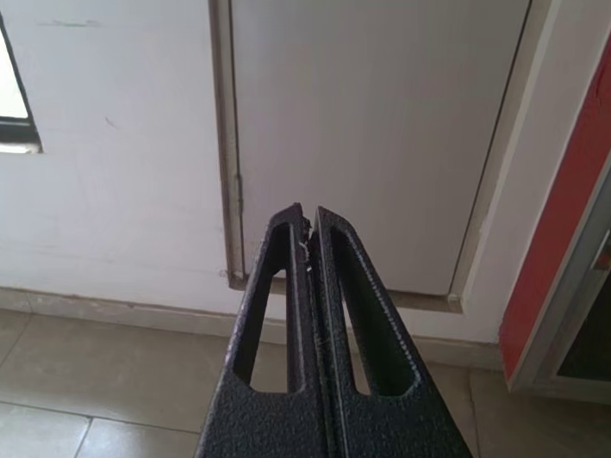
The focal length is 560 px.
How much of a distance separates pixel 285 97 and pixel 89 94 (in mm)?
392

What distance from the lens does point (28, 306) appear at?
1.53 metres

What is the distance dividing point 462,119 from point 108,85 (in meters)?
0.68

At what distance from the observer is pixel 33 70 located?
1.08 metres

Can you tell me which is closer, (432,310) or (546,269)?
(546,269)

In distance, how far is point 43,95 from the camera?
1112 millimetres

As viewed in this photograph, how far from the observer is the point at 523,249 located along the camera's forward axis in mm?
1220

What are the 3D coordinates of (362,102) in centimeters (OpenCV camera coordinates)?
(10.5, -23.9, 108.6)

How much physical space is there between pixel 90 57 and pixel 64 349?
2.631ft

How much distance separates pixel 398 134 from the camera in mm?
1123

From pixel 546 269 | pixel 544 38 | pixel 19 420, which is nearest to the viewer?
pixel 544 38

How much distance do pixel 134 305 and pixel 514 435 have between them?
0.99 m

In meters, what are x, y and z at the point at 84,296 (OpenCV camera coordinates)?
(-0.605, 0.186, 1.494)

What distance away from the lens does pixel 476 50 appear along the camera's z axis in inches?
39.65

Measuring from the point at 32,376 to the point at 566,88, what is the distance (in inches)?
53.24

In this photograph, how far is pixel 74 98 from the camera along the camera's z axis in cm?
111.0

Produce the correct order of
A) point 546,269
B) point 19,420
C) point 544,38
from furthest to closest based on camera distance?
point 19,420 > point 546,269 > point 544,38

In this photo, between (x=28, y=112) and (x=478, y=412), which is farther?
(x=478, y=412)

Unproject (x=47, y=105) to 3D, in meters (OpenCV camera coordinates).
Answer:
(-0.530, -0.255, 1.128)

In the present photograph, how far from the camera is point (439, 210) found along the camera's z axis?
122.3cm

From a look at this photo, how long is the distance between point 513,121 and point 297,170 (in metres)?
0.42

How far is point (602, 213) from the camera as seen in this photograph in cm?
93.1

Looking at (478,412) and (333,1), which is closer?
(333,1)
